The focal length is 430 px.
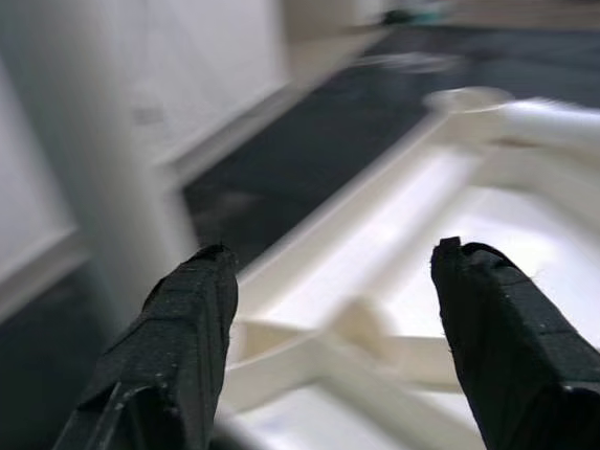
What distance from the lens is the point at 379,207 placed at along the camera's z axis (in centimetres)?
32.8

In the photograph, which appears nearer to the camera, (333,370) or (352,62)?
(333,370)

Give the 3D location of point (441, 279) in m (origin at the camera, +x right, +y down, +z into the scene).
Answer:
(0.032, 0.013, 0.098)

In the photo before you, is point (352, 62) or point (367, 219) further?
point (352, 62)

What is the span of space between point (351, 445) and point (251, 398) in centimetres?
4.7

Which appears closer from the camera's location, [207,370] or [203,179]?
[207,370]

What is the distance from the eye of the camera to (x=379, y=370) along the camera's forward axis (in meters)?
0.187

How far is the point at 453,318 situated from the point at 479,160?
302mm

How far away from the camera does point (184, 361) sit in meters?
0.063

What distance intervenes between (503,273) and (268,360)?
0.131m

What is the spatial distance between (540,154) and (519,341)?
0.316m

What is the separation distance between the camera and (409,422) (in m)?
0.176

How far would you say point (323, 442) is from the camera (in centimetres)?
18.0

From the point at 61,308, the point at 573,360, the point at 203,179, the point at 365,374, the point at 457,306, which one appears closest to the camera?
the point at 573,360

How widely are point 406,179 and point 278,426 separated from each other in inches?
9.20

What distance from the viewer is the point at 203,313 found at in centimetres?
7.4

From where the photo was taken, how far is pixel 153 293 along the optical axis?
82 millimetres

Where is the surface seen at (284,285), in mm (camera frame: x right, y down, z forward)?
(-9, 37, 261)

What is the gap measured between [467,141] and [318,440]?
11.73 inches

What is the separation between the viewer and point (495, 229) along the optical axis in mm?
302

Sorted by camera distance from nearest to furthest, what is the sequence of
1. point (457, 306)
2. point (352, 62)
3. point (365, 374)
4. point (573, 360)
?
1. point (573, 360)
2. point (457, 306)
3. point (365, 374)
4. point (352, 62)

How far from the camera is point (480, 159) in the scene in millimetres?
359

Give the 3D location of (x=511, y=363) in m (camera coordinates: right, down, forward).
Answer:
(0.034, 0.022, 0.068)
